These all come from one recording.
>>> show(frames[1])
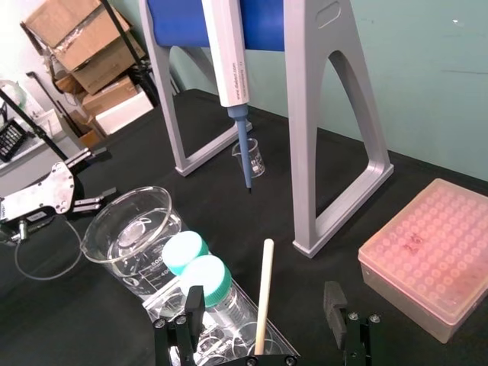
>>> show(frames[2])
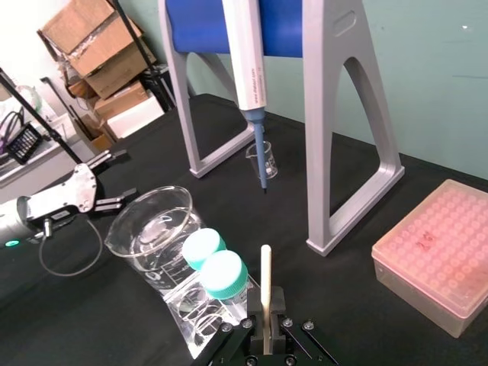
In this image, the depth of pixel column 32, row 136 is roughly 122.8 cm.
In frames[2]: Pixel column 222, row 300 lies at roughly 22.0 cm from the camera.
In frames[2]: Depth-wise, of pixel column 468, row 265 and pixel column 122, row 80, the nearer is pixel column 468, row 265.
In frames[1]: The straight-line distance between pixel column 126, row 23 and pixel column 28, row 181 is 97.5 cm.
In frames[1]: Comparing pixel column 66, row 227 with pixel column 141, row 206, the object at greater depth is pixel column 66, row 227.
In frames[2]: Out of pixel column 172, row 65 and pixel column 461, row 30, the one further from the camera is pixel column 461, row 30.
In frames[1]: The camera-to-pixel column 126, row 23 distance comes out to 158.7 cm.
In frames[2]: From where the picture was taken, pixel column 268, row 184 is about 47.1 cm away.
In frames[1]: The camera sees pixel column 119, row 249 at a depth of 29.9 cm.
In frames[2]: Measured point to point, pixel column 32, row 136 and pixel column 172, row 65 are 110.2 cm apart.
